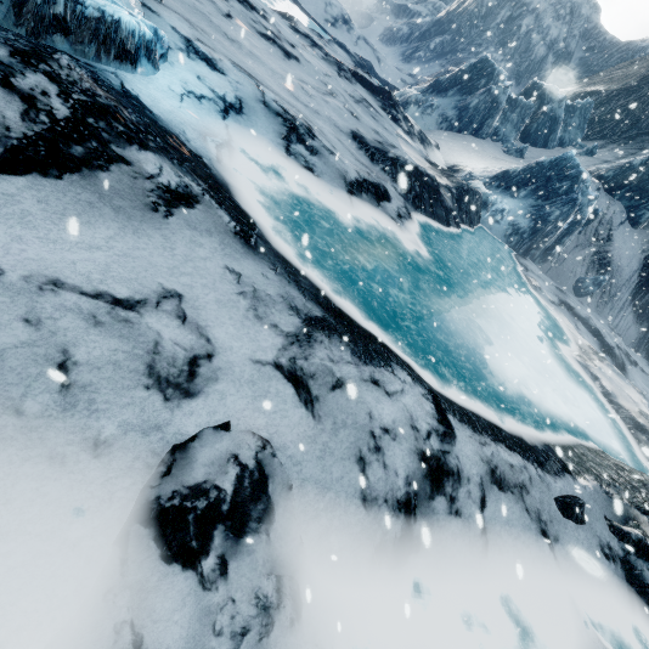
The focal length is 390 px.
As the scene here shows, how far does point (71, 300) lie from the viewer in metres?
3.21

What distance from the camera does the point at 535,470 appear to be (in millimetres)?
6437

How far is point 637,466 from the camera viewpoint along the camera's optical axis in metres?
11.5

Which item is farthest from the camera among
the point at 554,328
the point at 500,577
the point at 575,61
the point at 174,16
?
the point at 575,61

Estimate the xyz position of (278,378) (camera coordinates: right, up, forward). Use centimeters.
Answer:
(-47, -57, 403)

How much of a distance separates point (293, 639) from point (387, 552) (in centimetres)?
135

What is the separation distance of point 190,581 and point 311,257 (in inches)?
221

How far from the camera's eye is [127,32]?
651 centimetres

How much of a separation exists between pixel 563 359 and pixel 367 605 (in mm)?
13525

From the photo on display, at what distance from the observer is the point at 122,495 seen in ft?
9.24

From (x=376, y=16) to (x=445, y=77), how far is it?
5661 cm

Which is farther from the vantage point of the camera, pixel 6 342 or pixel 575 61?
pixel 575 61

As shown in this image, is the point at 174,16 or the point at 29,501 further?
the point at 174,16

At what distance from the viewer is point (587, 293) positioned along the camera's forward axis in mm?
25194

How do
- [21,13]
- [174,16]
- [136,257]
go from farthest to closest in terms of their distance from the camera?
[174,16] > [21,13] > [136,257]

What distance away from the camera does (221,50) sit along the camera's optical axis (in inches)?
431

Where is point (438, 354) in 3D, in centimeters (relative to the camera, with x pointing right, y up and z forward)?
(239, -63, 812)

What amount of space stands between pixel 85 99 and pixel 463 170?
2699 cm

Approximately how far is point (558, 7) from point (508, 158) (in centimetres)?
6108

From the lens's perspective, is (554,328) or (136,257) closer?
(136,257)

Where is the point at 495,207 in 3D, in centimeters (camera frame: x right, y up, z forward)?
(1037, 709, 2354)

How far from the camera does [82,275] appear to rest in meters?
3.40

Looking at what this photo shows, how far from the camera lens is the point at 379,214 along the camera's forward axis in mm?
11132
